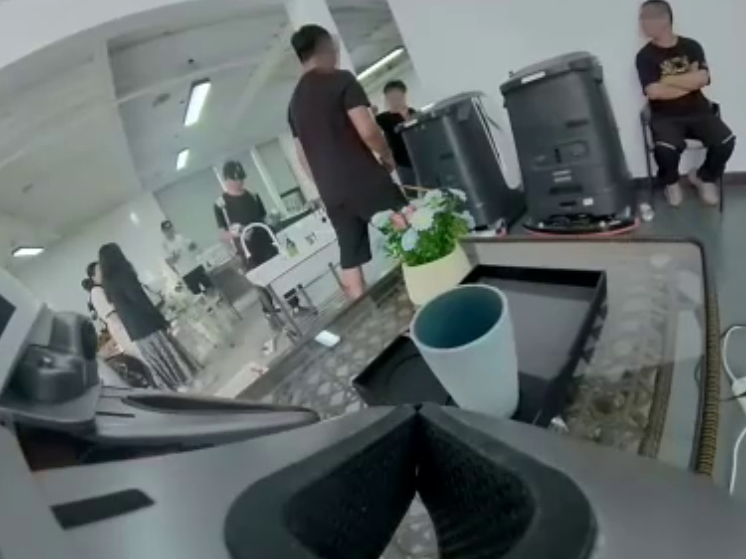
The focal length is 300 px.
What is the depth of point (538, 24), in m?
1.758
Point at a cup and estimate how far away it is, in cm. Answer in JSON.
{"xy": [482, 382], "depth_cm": 22.1}
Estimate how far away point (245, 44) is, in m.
2.570
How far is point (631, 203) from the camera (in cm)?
159.3
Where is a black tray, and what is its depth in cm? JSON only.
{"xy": [554, 305], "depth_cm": 40.0}
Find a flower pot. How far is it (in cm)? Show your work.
Pixel: (428, 279)
Endpoints: (405, 289), (466, 259)
Size in pixels = sqrt((466 - 405)^2 + (289 - 259)^2) = 68 px
Real size ≈ 12.0 cm
Depth = focal length * real size / size in pixels = 300 * 12.0 / 68 = 52.9 cm
